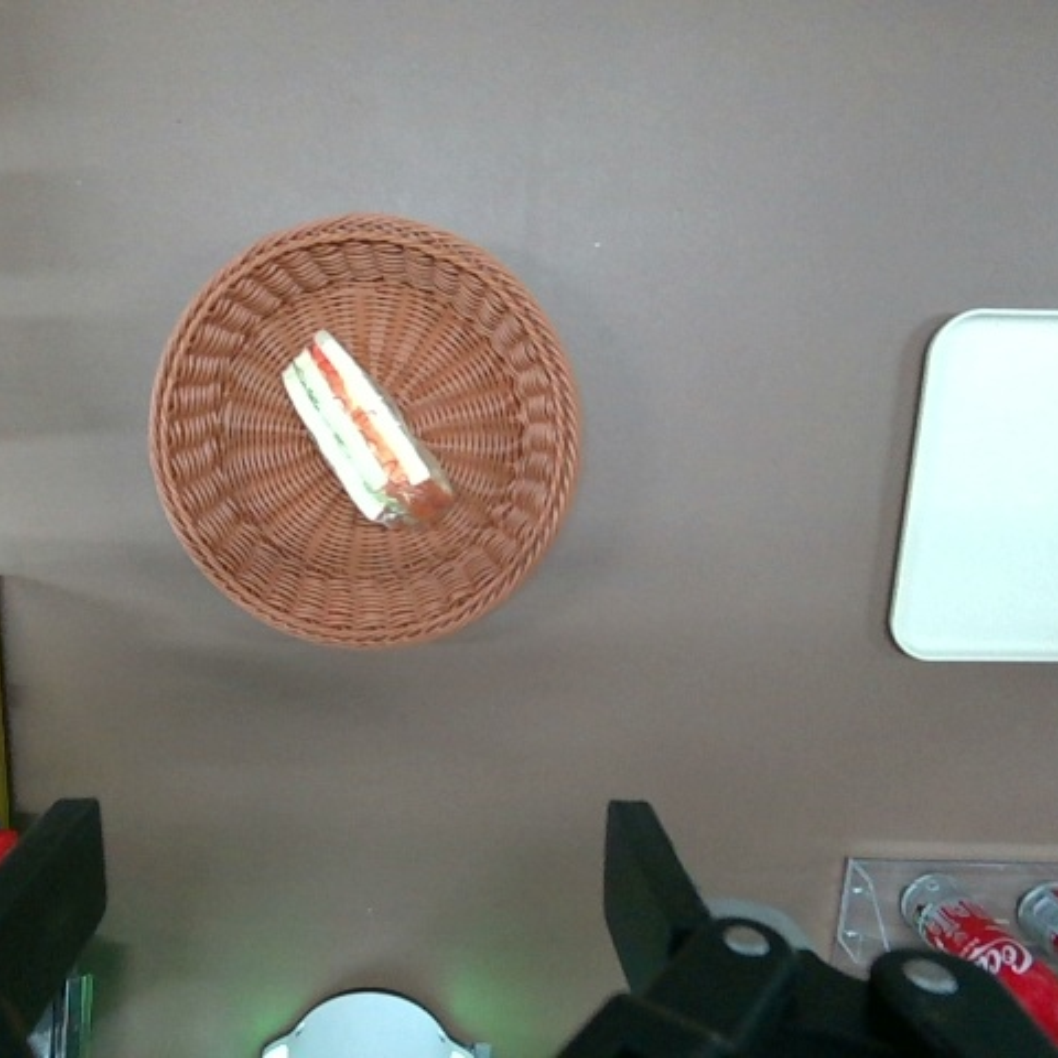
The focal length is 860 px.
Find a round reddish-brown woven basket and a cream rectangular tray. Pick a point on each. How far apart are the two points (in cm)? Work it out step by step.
Round reddish-brown woven basket: pixel (210, 422), depth ≈ 61.3 cm
Cream rectangular tray: pixel (1026, 488), depth ≈ 63.8 cm
Offset in the image plane ≈ 60.7 cm
Depth offset = 63.8 - 61.3 = 2.5 cm
Distance = sqrt(offset in the image plane^2 + depth offset^2) = sqrt(60.7^2 + 2.5^2) = 60.8 cm
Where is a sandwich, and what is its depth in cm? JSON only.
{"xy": [360, 428], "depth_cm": 54.0}
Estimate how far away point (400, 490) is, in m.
0.52
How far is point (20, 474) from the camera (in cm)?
64.2
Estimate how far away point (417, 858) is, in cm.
71.2
